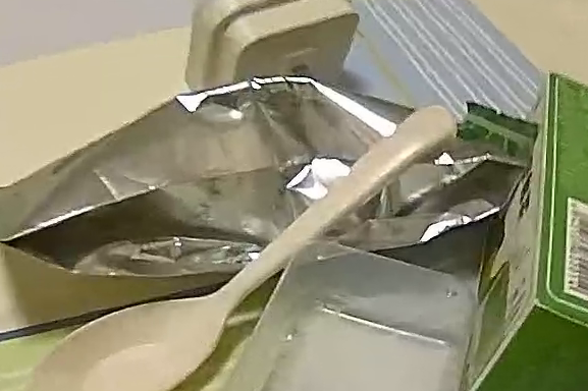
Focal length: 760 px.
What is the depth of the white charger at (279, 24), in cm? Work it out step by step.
Real span ≈ 6.3 cm
Endpoints: (190, 30), (357, 19)
Span in the image = √((357 - 190)² + (30 - 19)²) = 167 px
Depth = focal length · real span / span in the image = 760 · 6.3 / 167 = 28.7 cm
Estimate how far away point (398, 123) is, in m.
0.241
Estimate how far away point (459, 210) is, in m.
0.236
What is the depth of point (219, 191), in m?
0.228
